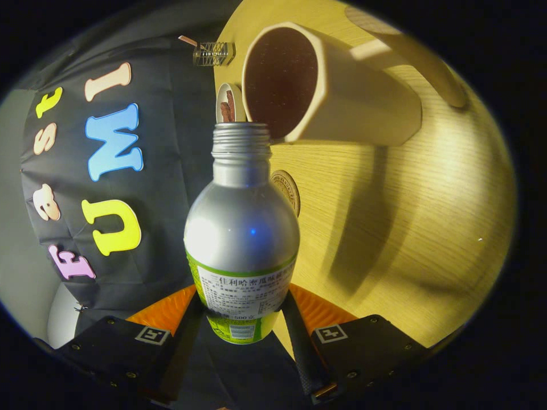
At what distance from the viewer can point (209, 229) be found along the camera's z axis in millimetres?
77

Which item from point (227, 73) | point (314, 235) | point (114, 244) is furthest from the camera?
point (114, 244)

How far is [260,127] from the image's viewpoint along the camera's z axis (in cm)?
7.8

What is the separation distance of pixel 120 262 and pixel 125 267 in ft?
0.13

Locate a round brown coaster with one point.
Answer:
[288, 191]

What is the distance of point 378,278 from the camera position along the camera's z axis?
170 millimetres

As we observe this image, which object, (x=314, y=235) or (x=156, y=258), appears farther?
(x=156, y=258)

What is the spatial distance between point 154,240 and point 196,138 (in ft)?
1.77

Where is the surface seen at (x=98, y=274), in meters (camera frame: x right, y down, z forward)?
(-0.897, 0.416, 0.579)

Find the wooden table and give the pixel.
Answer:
(414, 228)

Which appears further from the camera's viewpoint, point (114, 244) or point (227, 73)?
point (114, 244)

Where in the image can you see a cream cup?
[363,108]

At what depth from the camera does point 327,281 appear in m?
0.26

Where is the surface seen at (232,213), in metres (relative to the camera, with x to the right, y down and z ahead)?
(-0.017, 0.004, 0.078)

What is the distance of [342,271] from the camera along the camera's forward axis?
22.7cm

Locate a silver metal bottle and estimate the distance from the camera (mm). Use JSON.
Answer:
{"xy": [242, 228], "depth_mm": 77}

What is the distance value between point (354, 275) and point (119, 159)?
0.87 metres

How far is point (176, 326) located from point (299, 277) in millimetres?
303

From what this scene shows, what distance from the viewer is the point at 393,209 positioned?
0.15m

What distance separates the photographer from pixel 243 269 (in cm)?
7.8

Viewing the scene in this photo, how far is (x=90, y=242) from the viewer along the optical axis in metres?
0.55
